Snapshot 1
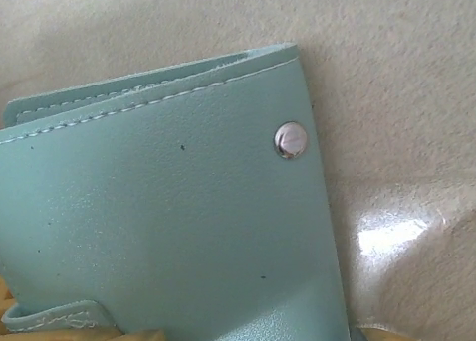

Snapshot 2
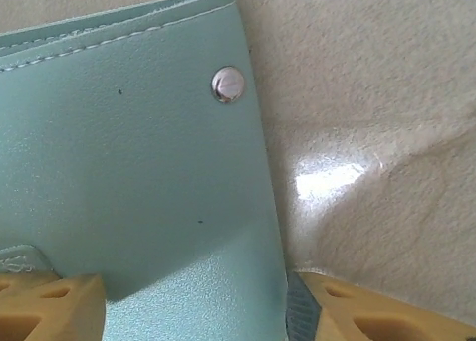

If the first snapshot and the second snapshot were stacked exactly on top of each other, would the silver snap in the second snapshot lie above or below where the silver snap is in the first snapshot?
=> Above.
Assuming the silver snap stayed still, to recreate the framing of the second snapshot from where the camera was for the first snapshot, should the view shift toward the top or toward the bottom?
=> Toward the bottom.
